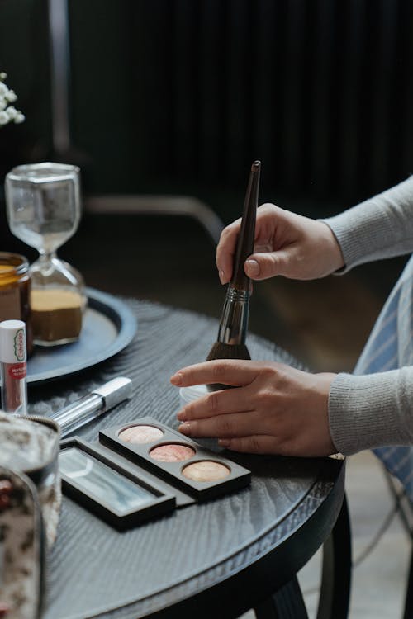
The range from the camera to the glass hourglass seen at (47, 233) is 1283 mm.
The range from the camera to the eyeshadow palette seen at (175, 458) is 1033 mm.
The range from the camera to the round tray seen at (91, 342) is 1311 mm.
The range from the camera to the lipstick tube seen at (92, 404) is 1122 mm.
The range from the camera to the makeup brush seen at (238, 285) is 1116 mm.
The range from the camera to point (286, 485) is 1011 mm.
